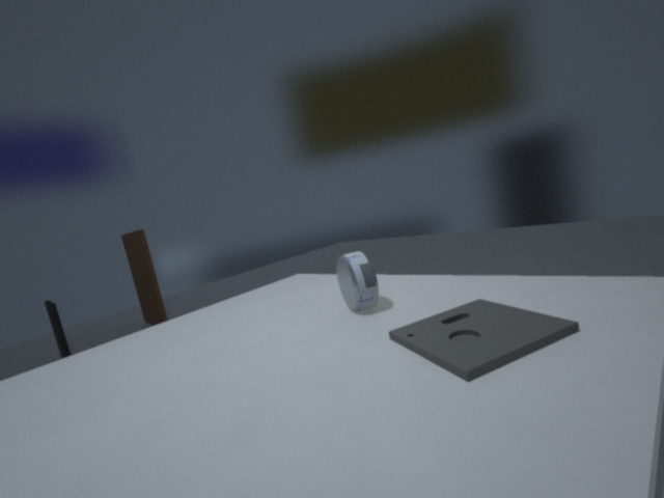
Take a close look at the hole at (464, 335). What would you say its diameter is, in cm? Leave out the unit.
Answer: 3.0
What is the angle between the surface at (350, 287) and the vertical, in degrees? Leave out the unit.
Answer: 1
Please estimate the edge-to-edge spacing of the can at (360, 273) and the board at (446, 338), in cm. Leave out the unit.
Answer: 8.7
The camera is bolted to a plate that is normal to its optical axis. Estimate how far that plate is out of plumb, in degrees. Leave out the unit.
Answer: 7
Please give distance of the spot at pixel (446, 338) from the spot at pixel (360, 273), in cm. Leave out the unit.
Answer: 16.0
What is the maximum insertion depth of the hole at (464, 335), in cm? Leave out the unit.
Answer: 0.5
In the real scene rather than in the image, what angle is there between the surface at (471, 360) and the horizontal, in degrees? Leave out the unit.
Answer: 0
